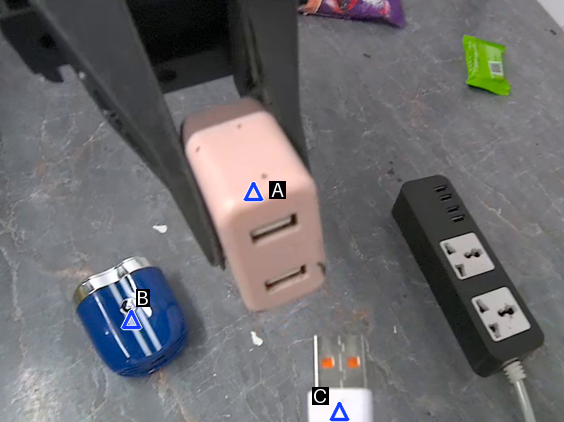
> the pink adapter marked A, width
Looks like 1.0 inches.
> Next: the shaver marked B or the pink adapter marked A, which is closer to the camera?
Closer: the pink adapter
